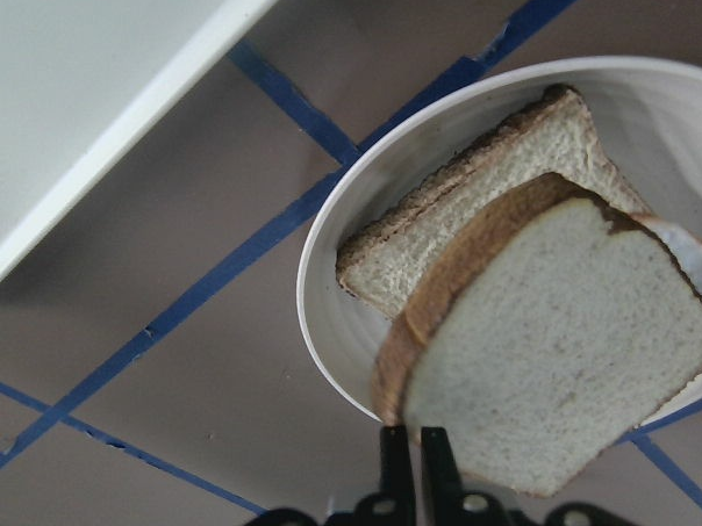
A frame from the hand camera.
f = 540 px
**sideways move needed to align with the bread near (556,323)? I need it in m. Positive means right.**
+0.044

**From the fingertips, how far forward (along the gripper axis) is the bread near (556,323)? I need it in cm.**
1.2

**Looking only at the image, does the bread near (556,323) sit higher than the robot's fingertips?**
yes

